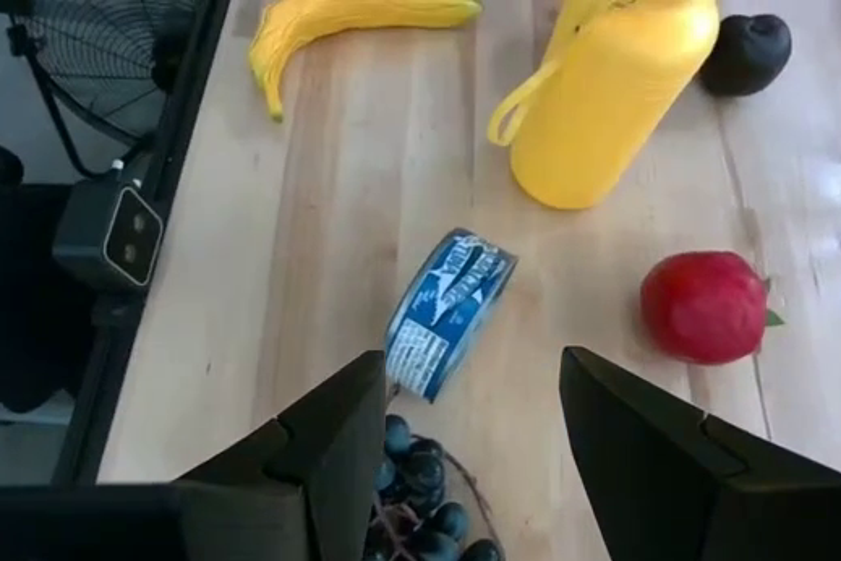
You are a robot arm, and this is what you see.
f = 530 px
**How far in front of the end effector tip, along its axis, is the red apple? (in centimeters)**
About 15.4 centimetres.

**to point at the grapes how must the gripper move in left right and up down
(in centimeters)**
Left: 1.6 centimetres; down: 13.2 centimetres.

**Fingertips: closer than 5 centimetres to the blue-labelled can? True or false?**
False.

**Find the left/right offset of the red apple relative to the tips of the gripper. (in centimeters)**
Right: 12.7 centimetres.

